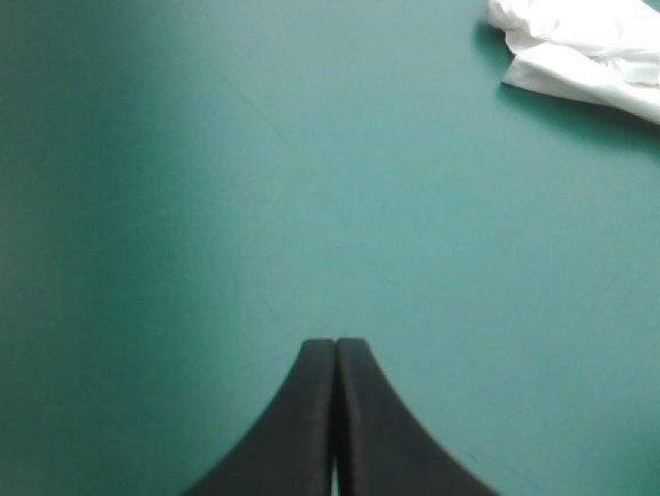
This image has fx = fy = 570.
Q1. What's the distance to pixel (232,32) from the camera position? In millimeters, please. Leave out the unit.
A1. 492

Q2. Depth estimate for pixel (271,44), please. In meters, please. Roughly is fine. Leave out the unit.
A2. 0.49

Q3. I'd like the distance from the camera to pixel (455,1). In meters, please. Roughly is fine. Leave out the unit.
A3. 0.55

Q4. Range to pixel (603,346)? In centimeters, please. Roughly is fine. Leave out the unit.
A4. 40

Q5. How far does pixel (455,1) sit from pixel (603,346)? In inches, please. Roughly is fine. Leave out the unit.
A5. 14

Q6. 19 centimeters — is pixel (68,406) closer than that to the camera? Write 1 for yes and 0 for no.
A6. 0

